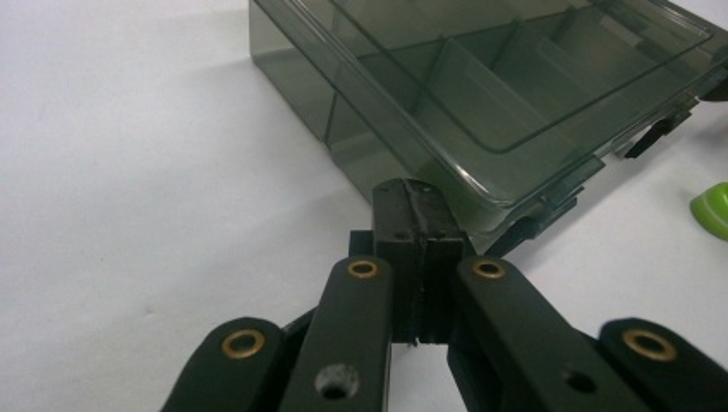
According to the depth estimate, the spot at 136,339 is 9.7 cm from the camera.
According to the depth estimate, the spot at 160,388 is 9.2 cm from the camera.
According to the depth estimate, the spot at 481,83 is 13.0 cm from the camera.
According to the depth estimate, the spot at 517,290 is 6.2 cm from the camera.
